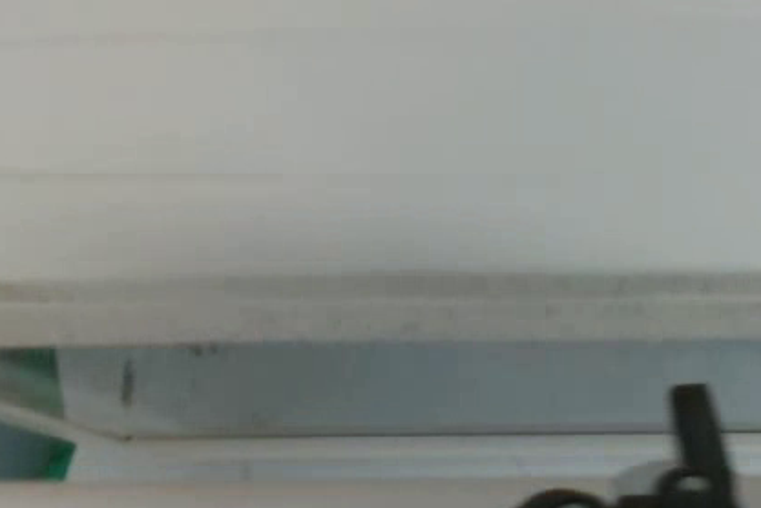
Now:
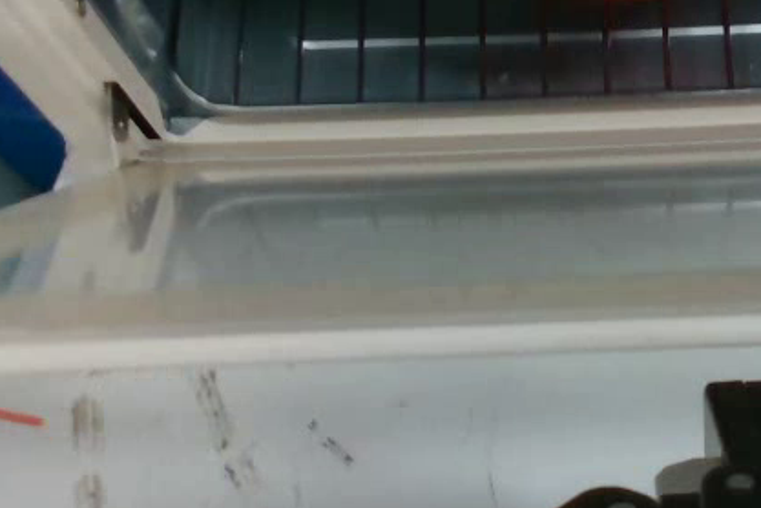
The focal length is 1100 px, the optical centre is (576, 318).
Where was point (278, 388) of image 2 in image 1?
out of view
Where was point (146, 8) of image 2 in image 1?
hidden
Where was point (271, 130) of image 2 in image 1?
[265, 434]
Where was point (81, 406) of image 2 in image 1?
out of view
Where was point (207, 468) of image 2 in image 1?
out of view
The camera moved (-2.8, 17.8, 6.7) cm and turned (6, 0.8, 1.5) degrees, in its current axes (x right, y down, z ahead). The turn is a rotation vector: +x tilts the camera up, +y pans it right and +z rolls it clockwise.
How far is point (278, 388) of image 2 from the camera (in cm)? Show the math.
Match in image 1: out of view, so can't triangulate
Depth by eye ≈ 43.8 cm
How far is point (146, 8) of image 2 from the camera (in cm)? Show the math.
Match in image 1: hidden, so can't triangulate
Depth by eye ≈ 41.0 cm
